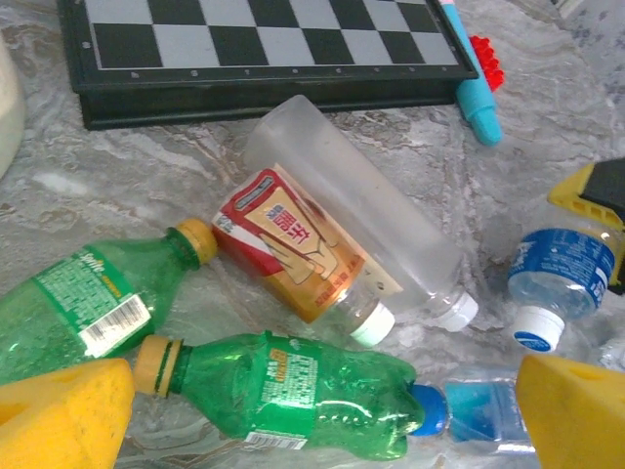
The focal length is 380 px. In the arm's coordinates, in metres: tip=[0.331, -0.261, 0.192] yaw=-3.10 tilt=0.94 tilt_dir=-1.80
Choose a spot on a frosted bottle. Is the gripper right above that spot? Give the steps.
Frosted bottle: pixel (360, 215)
Where the gripper would land: (243, 398)
Offset right in the picture: about 0.068 m
Offset up in the picture: about 0.113 m
Picture right, in the arm's axes = (cos(yaw), sin(yaw)) = (cos(-3.10), sin(-3.10)) = (-0.999, -0.042)
Picture up, in the arm's axes = (-sin(yaw), cos(yaw)) = (0.042, -0.999)
Move = offset right * picture right + offset up * picture up = 0.068 * (-0.999, -0.042) + 0.113 * (0.042, -0.999) = (-0.063, -0.116) m
Target = tip + move = (0.331, -0.261) + (-0.063, -0.116) = (0.268, -0.377) m
Distance to move = sqrt((-0.063)^2 + (-0.116)^2) = 0.132 m
Lined up (within 0.02 m)? 0.132 >= 0.02, so no
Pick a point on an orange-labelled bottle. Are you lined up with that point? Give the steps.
Orange-labelled bottle: pixel (293, 245)
Where the gripper would land: (243, 398)
Offset right in the picture: about 0.023 m
Offset up in the picture: about 0.084 m
Picture right, in the arm's axes = (cos(yaw), sin(yaw)) = (cos(-3.10), sin(-3.10)) = (-0.999, -0.042)
Picture up, in the arm's axes = (-sin(yaw), cos(yaw)) = (0.042, -0.999)
Move = offset right * picture right + offset up * picture up = 0.023 * (-0.999, -0.042) + 0.084 * (0.042, -0.999) = (-0.019, -0.085) m
Target = tip + move = (0.331, -0.261) + (-0.019, -0.085) = (0.312, -0.346) m
Distance to move = sqrt((-0.019)^2 + (-0.085)^2) = 0.087 m
Lined up (within 0.02 m)? 0.087 >= 0.02, so no
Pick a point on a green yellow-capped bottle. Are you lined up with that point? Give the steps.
Green yellow-capped bottle: pixel (303, 391)
Where the gripper would land: (243, 398)
Offset right in the picture: about 0.029 m
Offset up in the picture: about 0.003 m
Picture right, in the arm's axes = (cos(yaw), sin(yaw)) = (cos(-3.10), sin(-3.10)) = (-0.999, -0.042)
Picture up, in the arm's axes = (-sin(yaw), cos(yaw)) = (0.042, -0.999)
Move = offset right * picture right + offset up * picture up = 0.029 * (-0.999, -0.042) + 0.003 * (0.042, -0.999) = (-0.029, -0.004) m
Target = tip + move = (0.331, -0.261) + (-0.029, -0.004) = (0.302, -0.265) m
Distance to move = sqrt((-0.029)^2 + (-0.004)^2) = 0.029 m
Lined up (within 0.02 m)? 0.029 >= 0.02, so no
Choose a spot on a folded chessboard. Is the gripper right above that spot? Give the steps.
Folded chessboard: pixel (264, 39)
Where the gripper would land: (243, 398)
Offset right in the picture: about -0.005 m, ignoring height (the point only appears right of the landing spot because of the viewpoint)
Offset up in the picture: about 0.265 m
Picture right, in the arm's axes = (cos(yaw), sin(yaw)) = (cos(-3.10), sin(-3.10)) = (-0.999, -0.042)
Picture up, in the arm's axes = (-sin(yaw), cos(yaw)) = (0.042, -0.999)
Move = offset right * picture right + offset up * picture up = -0.005 * (-0.999, -0.042) + 0.265 * (0.042, -0.999) = (0.016, -0.265) m
Target = tip + move = (0.331, -0.261) + (0.016, -0.265) = (0.347, -0.526) m
Distance to move = sqrt(0.016^2 + (-0.265)^2) = 0.265 m
Lined up (within 0.02 m)? 0.265 >= 0.02, so no
